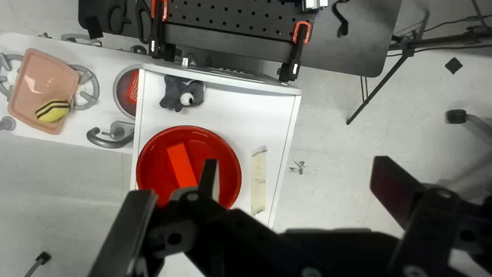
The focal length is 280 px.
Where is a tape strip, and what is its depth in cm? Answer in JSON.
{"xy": [259, 181], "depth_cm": 47.3}
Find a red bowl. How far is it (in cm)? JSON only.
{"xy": [209, 144], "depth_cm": 44.8}
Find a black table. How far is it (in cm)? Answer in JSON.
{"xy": [230, 23], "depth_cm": 52.5}
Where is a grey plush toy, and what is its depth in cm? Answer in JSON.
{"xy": [180, 94], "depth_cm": 41.0}
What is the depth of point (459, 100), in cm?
128.2
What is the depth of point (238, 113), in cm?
45.0
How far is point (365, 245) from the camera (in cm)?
9.1
